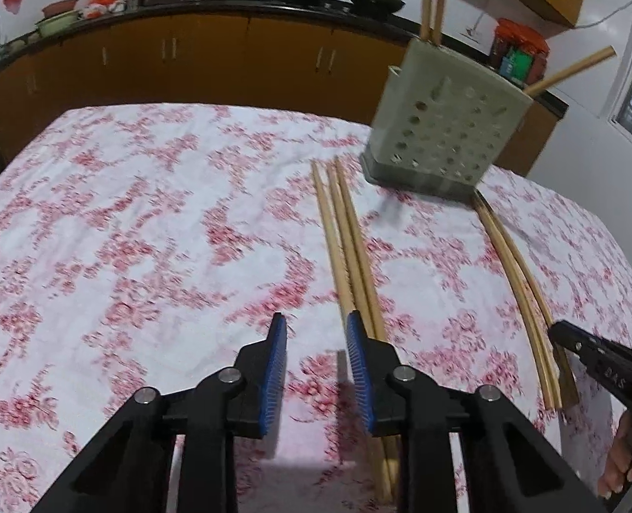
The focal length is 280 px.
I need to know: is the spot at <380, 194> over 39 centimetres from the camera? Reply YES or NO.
NO
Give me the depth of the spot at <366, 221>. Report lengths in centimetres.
22.6 centimetres
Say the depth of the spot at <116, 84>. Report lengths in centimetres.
102.1 centimetres
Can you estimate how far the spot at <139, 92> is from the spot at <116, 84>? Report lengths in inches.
6.4 inches
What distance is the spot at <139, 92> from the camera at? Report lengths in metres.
1.096 metres
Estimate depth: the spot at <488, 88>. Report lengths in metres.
0.177 metres
